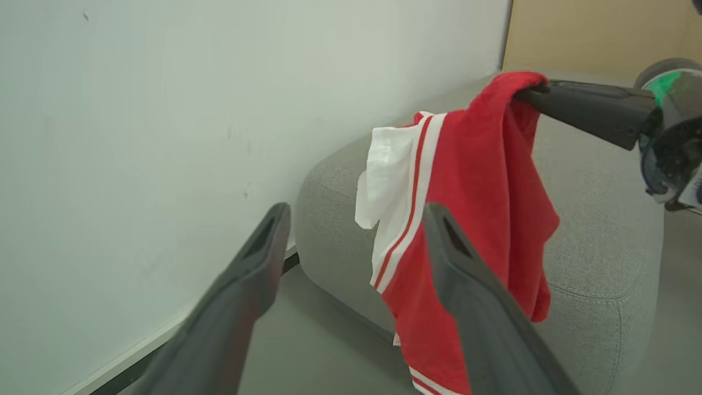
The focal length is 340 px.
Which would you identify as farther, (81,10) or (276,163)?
(276,163)

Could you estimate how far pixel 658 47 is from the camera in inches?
44.80

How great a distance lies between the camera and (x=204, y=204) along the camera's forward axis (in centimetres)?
61.4

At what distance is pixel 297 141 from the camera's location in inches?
29.16

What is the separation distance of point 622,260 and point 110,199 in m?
0.703

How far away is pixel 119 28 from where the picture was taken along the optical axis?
0.439 m

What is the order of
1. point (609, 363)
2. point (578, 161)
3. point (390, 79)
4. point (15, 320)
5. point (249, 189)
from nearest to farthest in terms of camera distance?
point (609, 363) < point (15, 320) < point (578, 161) < point (249, 189) < point (390, 79)

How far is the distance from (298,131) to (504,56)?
1089 millimetres

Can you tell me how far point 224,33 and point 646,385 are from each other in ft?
3.196

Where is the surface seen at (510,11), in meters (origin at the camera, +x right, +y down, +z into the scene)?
(0.642, -0.751, 1.315)

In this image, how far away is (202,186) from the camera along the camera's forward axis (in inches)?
23.59

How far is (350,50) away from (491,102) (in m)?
0.638

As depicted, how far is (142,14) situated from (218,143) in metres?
0.221

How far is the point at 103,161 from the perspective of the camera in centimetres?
47.1

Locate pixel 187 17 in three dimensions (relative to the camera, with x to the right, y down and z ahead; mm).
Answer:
(-246, -273, 499)

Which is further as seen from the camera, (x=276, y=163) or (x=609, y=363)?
(x=276, y=163)

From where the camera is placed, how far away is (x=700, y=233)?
37.02 inches

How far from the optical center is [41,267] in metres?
0.446

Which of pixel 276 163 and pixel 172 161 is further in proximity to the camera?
pixel 276 163

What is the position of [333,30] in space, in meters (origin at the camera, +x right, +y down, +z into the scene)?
(-0.037, -0.362, 0.719)

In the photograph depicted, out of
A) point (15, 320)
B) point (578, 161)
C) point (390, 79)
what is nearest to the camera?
point (15, 320)

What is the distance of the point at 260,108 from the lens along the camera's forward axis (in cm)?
64.5

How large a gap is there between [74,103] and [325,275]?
1.479 ft
